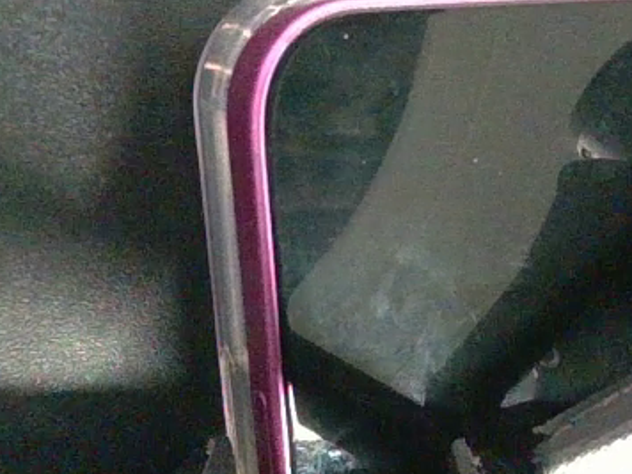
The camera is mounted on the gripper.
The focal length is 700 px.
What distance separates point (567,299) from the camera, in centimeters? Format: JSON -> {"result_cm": 10.5}
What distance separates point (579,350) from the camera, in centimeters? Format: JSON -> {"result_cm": 10.8}
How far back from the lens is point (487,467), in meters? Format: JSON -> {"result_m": 0.082}
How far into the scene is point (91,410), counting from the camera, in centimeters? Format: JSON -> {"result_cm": 8.0}
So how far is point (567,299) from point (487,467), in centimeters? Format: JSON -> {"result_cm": 3.4}
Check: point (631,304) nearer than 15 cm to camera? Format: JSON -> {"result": true}
